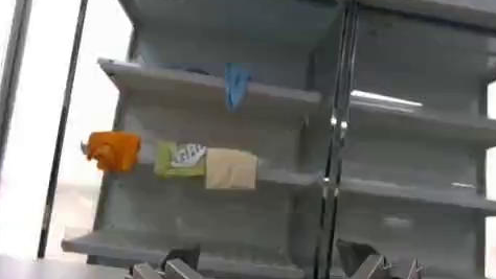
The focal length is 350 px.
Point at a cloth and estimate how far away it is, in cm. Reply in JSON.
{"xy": [231, 165], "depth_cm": 131.8}
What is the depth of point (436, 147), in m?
1.520
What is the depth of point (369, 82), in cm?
141.0
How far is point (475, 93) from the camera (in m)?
1.504
